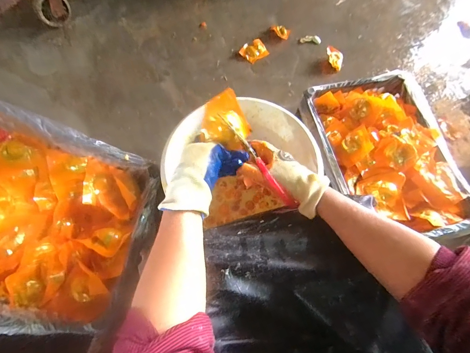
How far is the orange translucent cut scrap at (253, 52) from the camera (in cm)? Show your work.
Edges: (241, 56), (264, 44)
True span: about 11.2 cm
Span in the image = sqrt((264 - 241)^2 + (56 - 44)^2) = 26 px
Focal length: about 250 px
Distance = focal length * true span / span in the image = 250 * 11.2 / 26 = 107.7 cm
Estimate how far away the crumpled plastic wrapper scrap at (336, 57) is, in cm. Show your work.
Edges: (332, 46), (336, 72)
True span: about 10.9 cm
Span in the image = sqrt((336 - 332)^2 + (72 - 46)^2) = 26 px
Distance = focal length * true span / span in the image = 250 * 10.9 / 26 = 104.8 cm
